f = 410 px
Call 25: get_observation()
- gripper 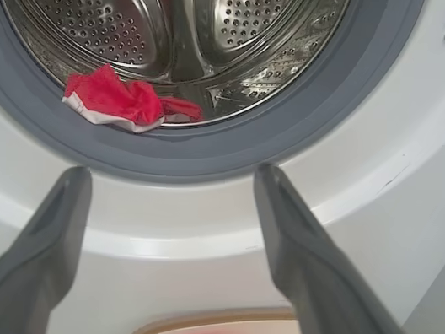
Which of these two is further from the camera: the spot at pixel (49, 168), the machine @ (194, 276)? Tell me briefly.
It would be the machine @ (194, 276).
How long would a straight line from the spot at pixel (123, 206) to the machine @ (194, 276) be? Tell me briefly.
I get 10.5 centimetres.
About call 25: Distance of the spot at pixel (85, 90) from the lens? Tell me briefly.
Roughly 36.8 centimetres from the viewpoint.
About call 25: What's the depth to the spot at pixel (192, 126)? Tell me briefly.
39.9 centimetres or so.
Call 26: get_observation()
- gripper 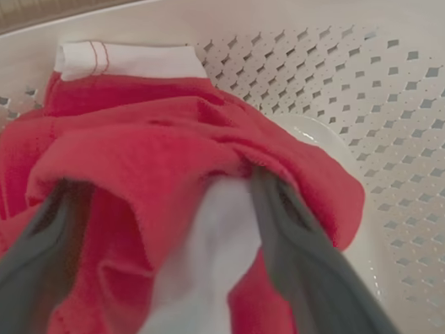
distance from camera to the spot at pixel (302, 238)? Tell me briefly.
Depth: 8.4 centimetres.
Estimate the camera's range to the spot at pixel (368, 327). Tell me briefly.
Around 6.8 centimetres.
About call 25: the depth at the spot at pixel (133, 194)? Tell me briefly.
Approximately 37.3 centimetres.
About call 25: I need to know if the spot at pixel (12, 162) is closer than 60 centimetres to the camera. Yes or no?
Yes.
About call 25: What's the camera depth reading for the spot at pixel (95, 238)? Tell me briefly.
38.8 centimetres from the camera.
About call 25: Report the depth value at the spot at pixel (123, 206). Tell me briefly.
Around 37.9 centimetres.
